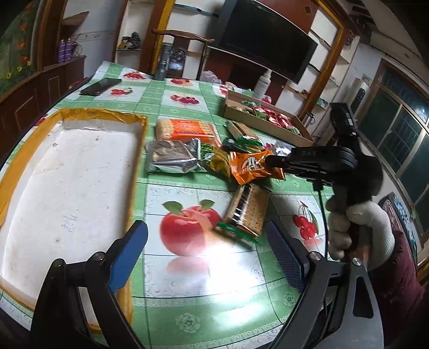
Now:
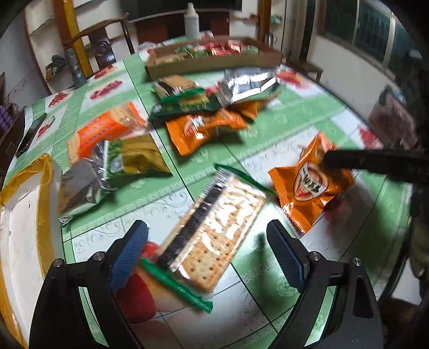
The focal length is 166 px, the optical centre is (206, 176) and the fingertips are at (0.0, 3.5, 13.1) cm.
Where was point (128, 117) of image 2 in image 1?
[212, 135]
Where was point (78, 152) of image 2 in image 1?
[172, 134]
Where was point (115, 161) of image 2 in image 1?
[209, 155]
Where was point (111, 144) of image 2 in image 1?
[202, 144]
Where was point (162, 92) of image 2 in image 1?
[237, 132]
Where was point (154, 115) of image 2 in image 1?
[229, 143]
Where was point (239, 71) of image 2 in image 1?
[284, 143]
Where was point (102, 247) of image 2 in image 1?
[177, 200]
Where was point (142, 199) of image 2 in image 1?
[212, 186]
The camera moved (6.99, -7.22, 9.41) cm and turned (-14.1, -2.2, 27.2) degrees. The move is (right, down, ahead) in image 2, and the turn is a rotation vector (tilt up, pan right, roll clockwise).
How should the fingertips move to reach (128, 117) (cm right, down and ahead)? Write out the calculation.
Match in image 1: (212, 135)
Lens distortion: too large to triangulate
Depth ≈ 18.5 cm
Right of the camera ≈ -9.9 cm
Down from the camera ≈ -7.5 cm
From the fingertips = (right, down, depth) − fingertips = (-9.9, -7.5, 18.5) − (0.0, 3.5, 13.1) = (-9.9, -11.0, 5.4) cm
Is that point where the fingertips would close? no
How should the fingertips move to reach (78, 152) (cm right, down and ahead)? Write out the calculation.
Match in image 1: (172, 134)
Lens distortion: too large to triangulate
Depth ≈ 16.0 cm
Right of the camera ≈ -15.9 cm
Down from the camera ≈ -3.0 cm
From the fingertips = (right, down, depth) − fingertips = (-15.9, -3.0, 16.0) − (0.0, 3.5, 13.1) = (-15.9, -6.5, 2.9) cm
Is that point where the fingertips would close? no
